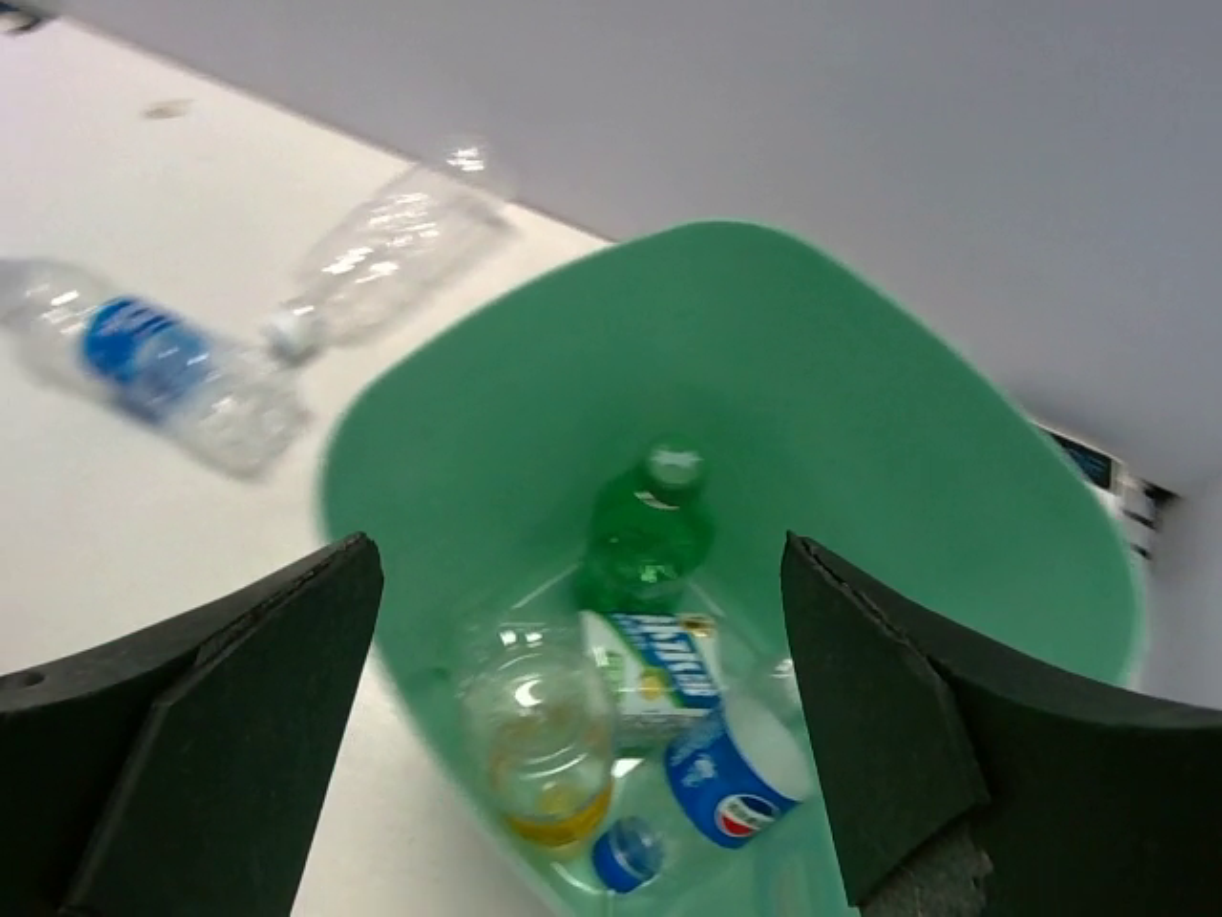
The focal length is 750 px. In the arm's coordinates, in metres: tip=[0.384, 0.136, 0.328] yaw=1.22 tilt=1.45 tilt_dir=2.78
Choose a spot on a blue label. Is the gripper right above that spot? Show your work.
Blue label: at (718, 791)
Spot straight below the gripper: (533, 762)
Gap right in the image ~ 0.083 m
Gap up in the image ~ -0.011 m
Image right, in the arm's axes = (cos(yaw), sin(yaw)) = (cos(1.22), sin(1.22)) = (0.344, 0.939)
Image up, in the arm's axes = (-sin(yaw), cos(yaw)) = (-0.939, 0.344)
Move = gap right * image right + gap up * image up = 0.083 * (0.344, 0.939) + (-0.011) * (-0.939, 0.344) = (0.039, 0.074) m
New position = tip + move = (0.384, 0.136) + (0.039, 0.074) = (0.423, 0.210) m
Length of the move = sqrt(0.039**2 + 0.074**2) = 0.084 m
Lined up (within 0.02 m)? 0.084 >= 0.02, so no
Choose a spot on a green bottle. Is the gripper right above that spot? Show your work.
Green bottle: at (652, 526)
Spot straight below the gripper: (533, 762)
Gap right in the image ~ 0.047 m
Gap up in the image ~ 0.100 m
Image right, in the arm's axes = (cos(yaw), sin(yaw)) = (cos(1.22), sin(1.22)) = (0.344, 0.939)
Image up, in the arm's axes = (-sin(yaw), cos(yaw)) = (-0.939, 0.344)
Move = gap right * image right + gap up * image up = 0.047 * (0.344, 0.939) + 0.100 * (-0.939, 0.344) = (-0.078, 0.079) m
New position = tip + move = (0.384, 0.136) + (-0.078, 0.079) = (0.306, 0.215) m
Length of the move = sqrt((-0.078)**2 + 0.079**2) = 0.111 m
Lined up (within 0.02 m)? 0.111 >= 0.02, so no
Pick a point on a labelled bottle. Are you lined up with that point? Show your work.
Labelled bottle: at (96, 339)
Spot straight below the gripper: (533, 762)
Gap right in the image ~ -0.276 m
Gap up in the image ~ 0.234 m
Image right, in the arm's axes = (cos(yaw), sin(yaw)) = (cos(1.22), sin(1.22)) = (0.344, 0.939)
Image up, in the arm's axes = (-sin(yaw), cos(yaw)) = (-0.939, 0.344)
Move = gap right * image right + gap up * image up = -0.276 * (0.344, 0.939) + 0.234 * (-0.939, 0.344) = (-0.315, -0.179) m
New position = tip + move = (0.384, 0.136) + (-0.315, -0.179) = (0.069, -0.043) m
Length of the move = sqrt((-0.315)**2 + (-0.179)**2) = 0.362 m
Lined up (within 0.02 m)? 0.362 >= 0.02, so no
